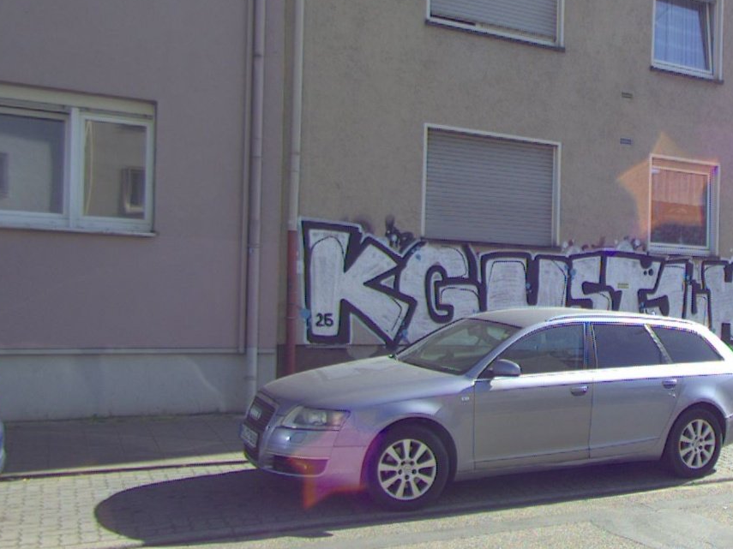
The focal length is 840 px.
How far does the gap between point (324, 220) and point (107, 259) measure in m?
2.44

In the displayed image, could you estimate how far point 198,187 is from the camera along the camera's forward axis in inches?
405

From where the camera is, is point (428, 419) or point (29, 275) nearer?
point (428, 419)

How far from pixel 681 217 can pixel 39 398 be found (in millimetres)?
9905

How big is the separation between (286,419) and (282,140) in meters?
4.87

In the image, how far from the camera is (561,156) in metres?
12.0

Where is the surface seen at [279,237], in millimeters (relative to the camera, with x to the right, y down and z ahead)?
(-1001, -426, 10615)

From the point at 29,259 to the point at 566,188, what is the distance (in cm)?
674

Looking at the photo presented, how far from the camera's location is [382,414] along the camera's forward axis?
20.6 ft

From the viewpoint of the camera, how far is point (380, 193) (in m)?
11.0

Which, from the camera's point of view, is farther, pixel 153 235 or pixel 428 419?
pixel 153 235

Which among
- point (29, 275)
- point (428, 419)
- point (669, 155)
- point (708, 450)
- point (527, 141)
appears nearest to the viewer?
point (428, 419)

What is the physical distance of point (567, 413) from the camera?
6.90m

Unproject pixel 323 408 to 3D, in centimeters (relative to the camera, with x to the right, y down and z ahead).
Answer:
(-29, 94, 632)

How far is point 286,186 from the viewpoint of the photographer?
34.5 feet

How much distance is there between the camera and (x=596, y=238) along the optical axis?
476 inches

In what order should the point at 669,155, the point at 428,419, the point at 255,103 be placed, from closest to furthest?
the point at 428,419, the point at 255,103, the point at 669,155

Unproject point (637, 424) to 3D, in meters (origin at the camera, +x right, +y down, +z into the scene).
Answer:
(2.35, 1.26, 7.04)

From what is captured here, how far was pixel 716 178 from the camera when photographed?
12862mm

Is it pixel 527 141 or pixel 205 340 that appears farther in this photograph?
pixel 527 141

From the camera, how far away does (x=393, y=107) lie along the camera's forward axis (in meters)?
11.1

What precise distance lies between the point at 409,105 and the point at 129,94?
3279 mm

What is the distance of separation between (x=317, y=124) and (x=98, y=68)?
2.41m
